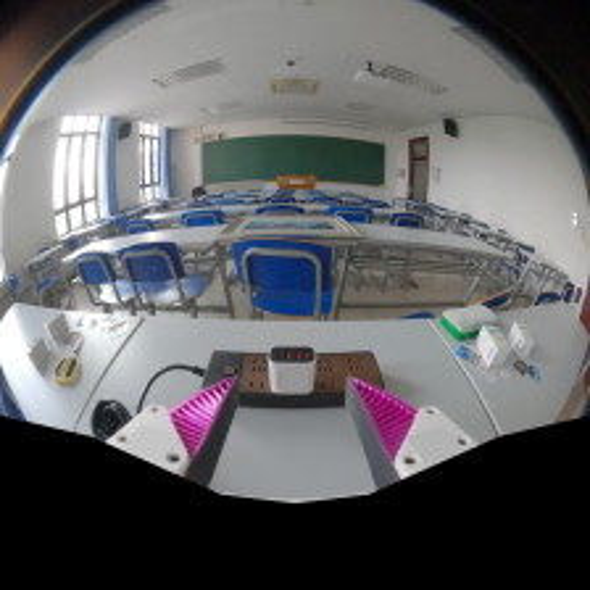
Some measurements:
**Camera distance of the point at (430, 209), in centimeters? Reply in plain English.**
Maybe 383 cm.

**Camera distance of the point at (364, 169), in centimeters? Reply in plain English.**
Somewhere near 611 cm.

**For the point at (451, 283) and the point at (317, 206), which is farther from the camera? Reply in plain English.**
The point at (451, 283) is farther.

